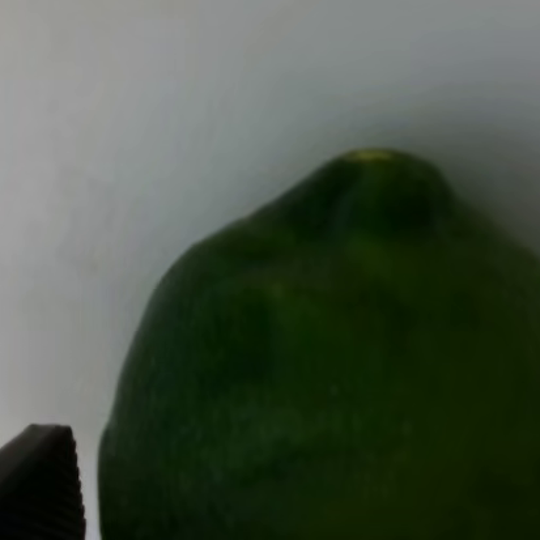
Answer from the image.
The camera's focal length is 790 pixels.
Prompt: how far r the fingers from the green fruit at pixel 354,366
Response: 39 millimeters

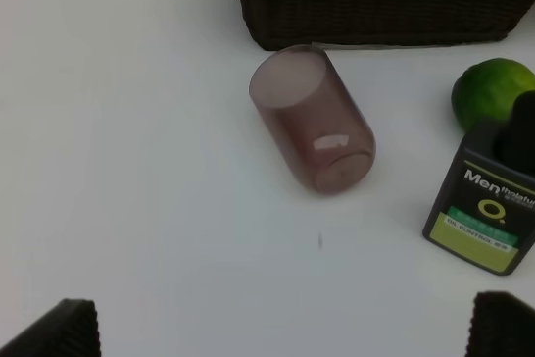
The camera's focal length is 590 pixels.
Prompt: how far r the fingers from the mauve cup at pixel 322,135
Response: 285 millimeters

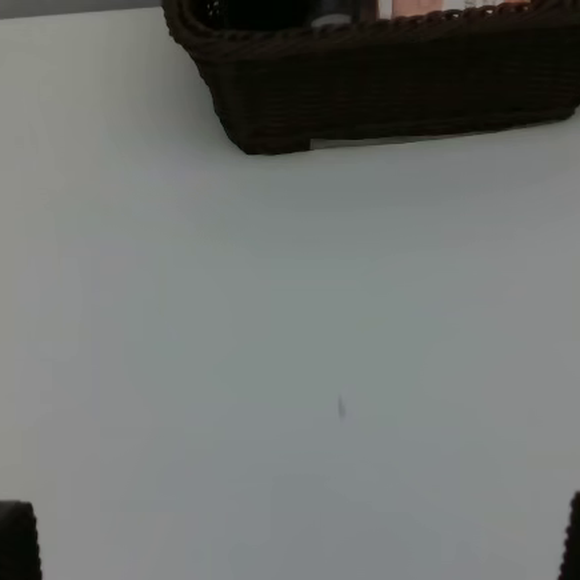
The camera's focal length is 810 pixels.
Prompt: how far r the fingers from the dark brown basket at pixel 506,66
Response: 425 millimeters

